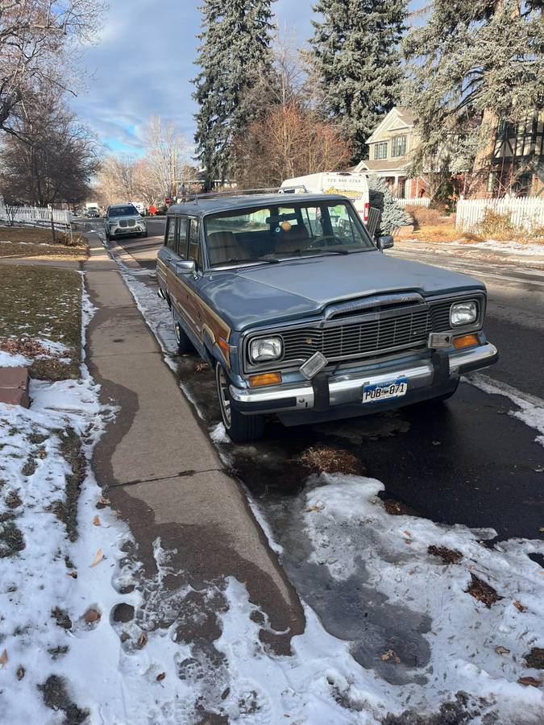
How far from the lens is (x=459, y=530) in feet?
10.1

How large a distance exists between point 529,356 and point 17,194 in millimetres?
50425

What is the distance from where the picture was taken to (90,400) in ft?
17.4

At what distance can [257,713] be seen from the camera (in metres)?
2.02

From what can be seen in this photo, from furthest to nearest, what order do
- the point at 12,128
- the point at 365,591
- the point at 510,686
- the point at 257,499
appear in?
the point at 12,128 > the point at 257,499 > the point at 365,591 > the point at 510,686

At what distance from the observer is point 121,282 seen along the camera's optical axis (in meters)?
13.3

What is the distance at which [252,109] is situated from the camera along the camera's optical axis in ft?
150

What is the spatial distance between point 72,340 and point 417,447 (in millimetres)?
5272

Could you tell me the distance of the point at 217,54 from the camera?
157 ft

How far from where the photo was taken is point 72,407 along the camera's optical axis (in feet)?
16.5

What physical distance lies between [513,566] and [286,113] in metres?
38.9

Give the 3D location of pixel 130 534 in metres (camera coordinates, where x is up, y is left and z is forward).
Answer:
(-1.04, 0.86, 3.13)

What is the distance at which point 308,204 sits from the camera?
5160mm

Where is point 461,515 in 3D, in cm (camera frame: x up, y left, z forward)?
(-96, -118, 323)

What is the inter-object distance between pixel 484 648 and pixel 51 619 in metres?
1.97

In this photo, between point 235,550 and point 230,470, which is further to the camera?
point 230,470

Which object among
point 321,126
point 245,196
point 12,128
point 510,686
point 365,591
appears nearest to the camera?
point 510,686

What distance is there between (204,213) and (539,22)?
80.9ft

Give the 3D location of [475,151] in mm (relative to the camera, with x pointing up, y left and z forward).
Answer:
(10695, -10347, 26359)

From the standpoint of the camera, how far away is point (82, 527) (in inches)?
126

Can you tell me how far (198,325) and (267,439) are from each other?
1283 mm

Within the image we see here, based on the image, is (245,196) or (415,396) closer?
(415,396)

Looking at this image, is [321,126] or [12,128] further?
[321,126]
